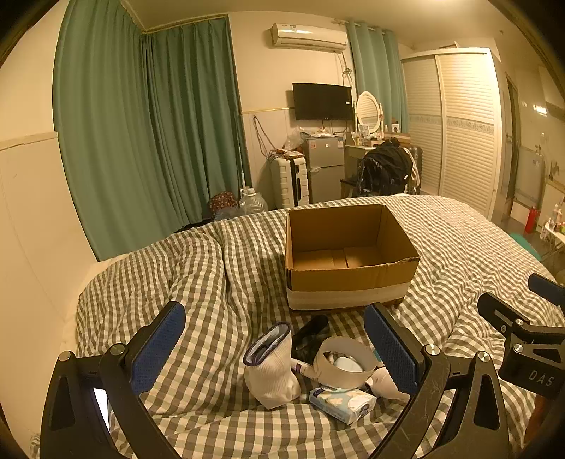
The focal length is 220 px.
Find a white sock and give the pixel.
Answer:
[270,367]

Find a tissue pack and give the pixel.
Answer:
[343,403]

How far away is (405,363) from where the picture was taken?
65mm

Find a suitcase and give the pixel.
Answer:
[290,180]

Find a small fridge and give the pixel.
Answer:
(325,166)

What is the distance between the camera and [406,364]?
0.210 ft

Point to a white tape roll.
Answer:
[344,362]
